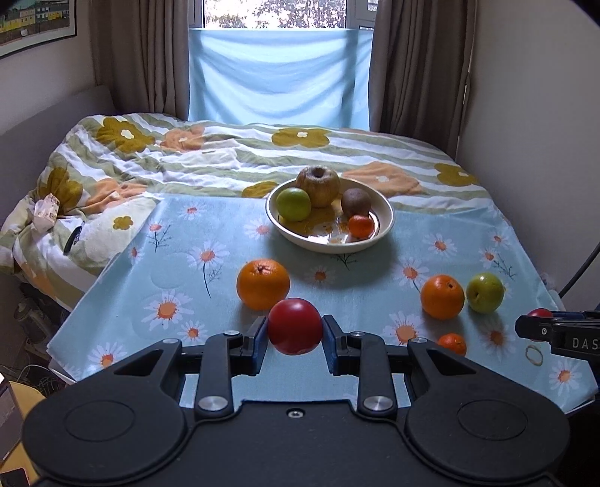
Question: If I'm looking through this camera, how far away is the point at [458, 229]?
Options: 44.5cm | 75.6cm | 26.2cm
Answer: 44.5cm

Question: From the camera, how far is the point at [294, 20]?
Options: 73.6cm | 116.8cm | 294.0cm | 185.3cm
Answer: 116.8cm

Question: Roughly how far is the point at [400, 324] from the point at [196, 181] in the actual scene?
Options: 57.5cm | 85.9cm
Answer: 85.9cm

